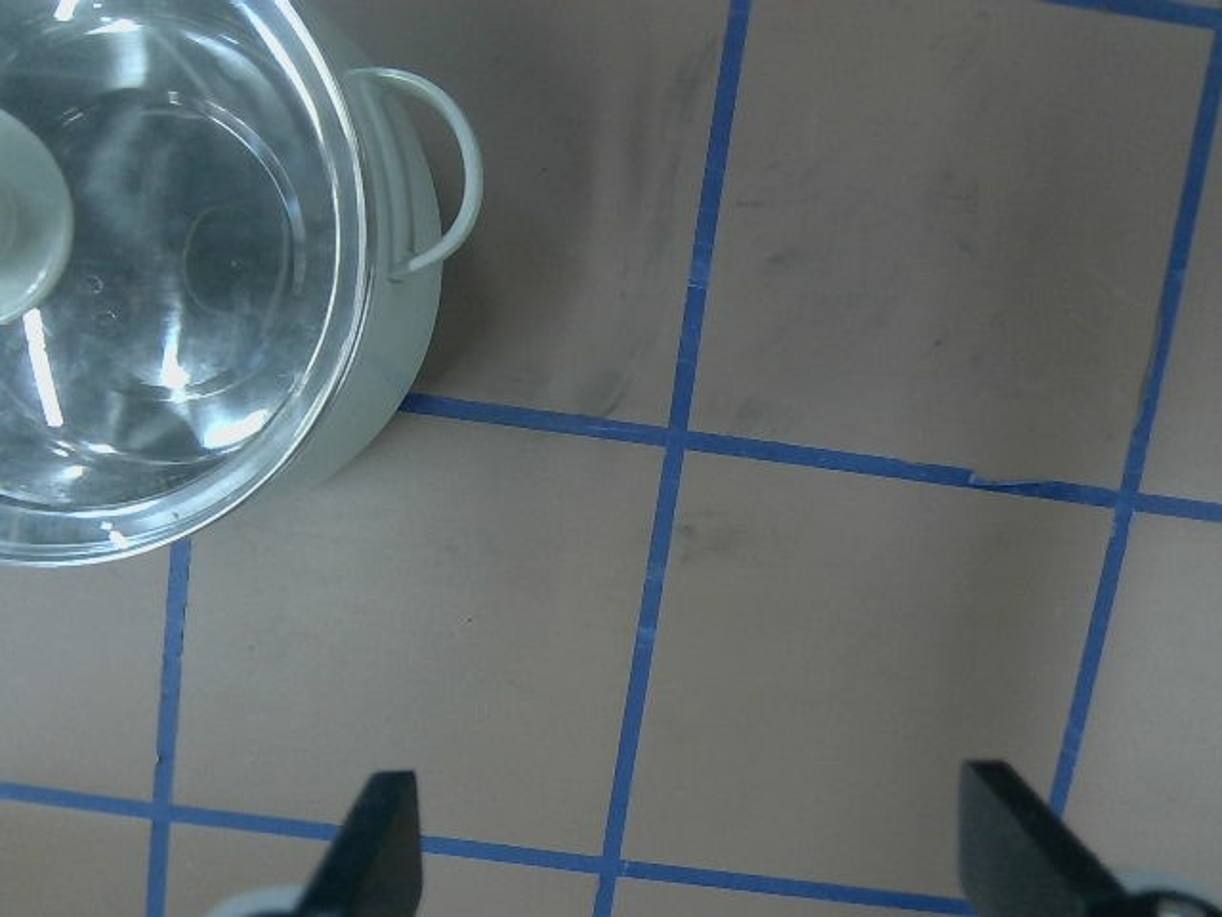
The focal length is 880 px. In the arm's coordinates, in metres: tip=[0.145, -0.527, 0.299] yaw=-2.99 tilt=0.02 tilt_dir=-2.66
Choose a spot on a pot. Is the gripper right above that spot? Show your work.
Pot: at (226, 247)
Where the gripper would land: (632, 521)
Offset right in the image ≈ -0.181 m
Offset up in the image ≈ 0.134 m
Image right, in the arm's axes = (cos(yaw), sin(yaw)) = (cos(-2.99), sin(-2.99)) = (-0.989, -0.151)
Image up, in the arm's axes = (-sin(yaw), cos(yaw)) = (0.151, -0.989)
Move = offset right * image right + offset up * image up = -0.181 * (-0.989, -0.151) + 0.134 * (0.151, -0.989) = (0.199, -0.105) m
New position = tip + move = (0.145, -0.527) + (0.199, -0.105) = (0.344, -0.632) m
Distance to move = sqrt(0.199^2 + (-0.105)^2) = 0.225 m
Lined up (within 0.02 m)? 0.225 >= 0.02, so no
